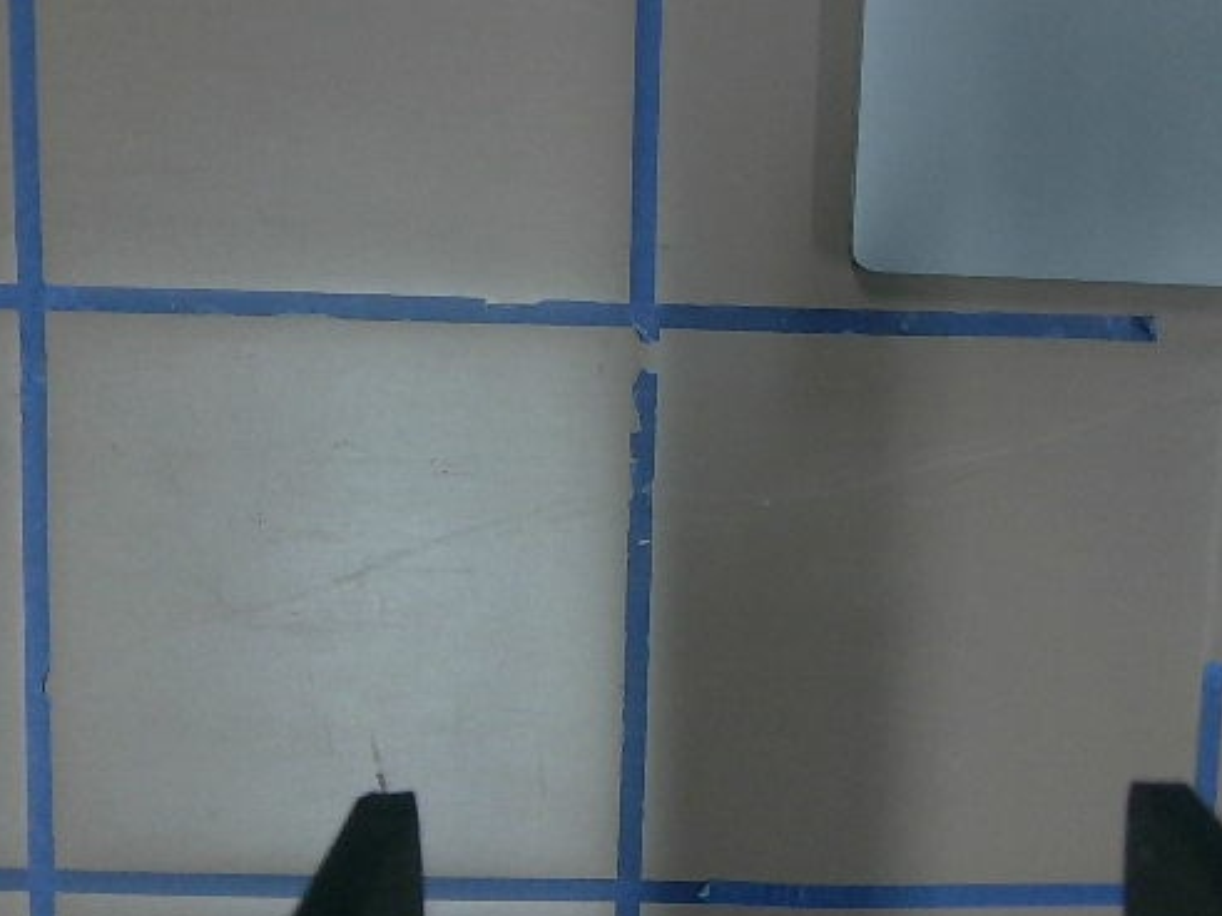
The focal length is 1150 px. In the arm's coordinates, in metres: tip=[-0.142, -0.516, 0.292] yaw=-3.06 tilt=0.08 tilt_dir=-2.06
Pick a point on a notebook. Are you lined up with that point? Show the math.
Notebook: at (1118, 95)
Spot straight below the gripper: (682, 503)
Error right in the picture ≈ 0.171 m
Error up in the picture ≈ 0.158 m
Picture right, in the arm's axes = (cos(yaw), sin(yaw)) = (cos(-3.06), sin(-3.06)) = (-0.997, -0.082)
Picture up, in the arm's axes = (-sin(yaw), cos(yaw)) = (0.082, -0.997)
Move = error right × picture right + error up × picture up = 0.171 × (-0.997, -0.082) + 0.158 × (0.082, -0.997) = (-0.158, -0.172) m
Target = tip + move = (-0.142, -0.516) + (-0.158, -0.172) = (-0.300, -0.688) m
Distance to move = √((-0.158)² + (-0.172)²) = 0.234 m
Lined up (within 0.02 m)? 0.234 ≥ 0.02, so no
